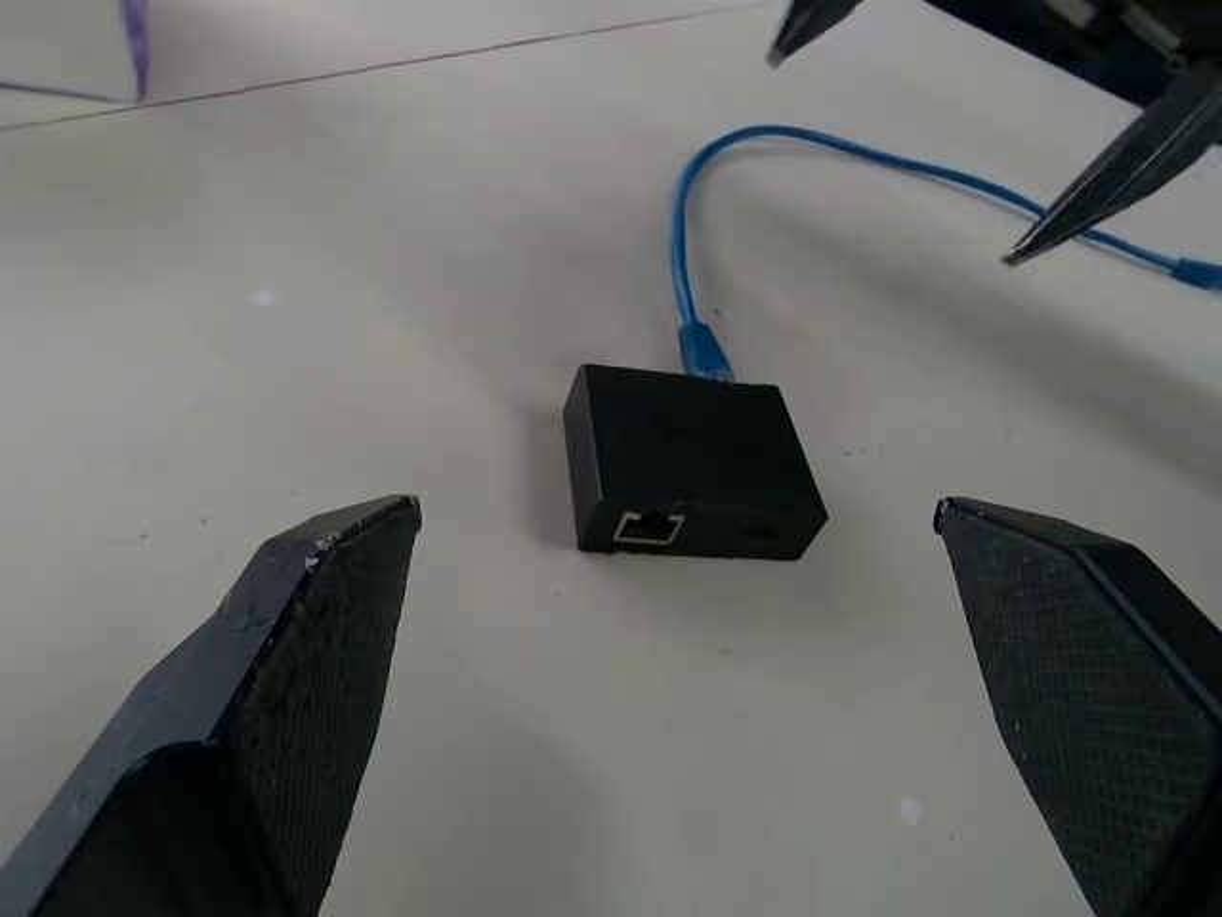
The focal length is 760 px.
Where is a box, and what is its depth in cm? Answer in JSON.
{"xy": [690, 461], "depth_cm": 16.9}
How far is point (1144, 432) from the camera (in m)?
0.264
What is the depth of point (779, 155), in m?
0.322
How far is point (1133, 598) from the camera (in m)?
0.068
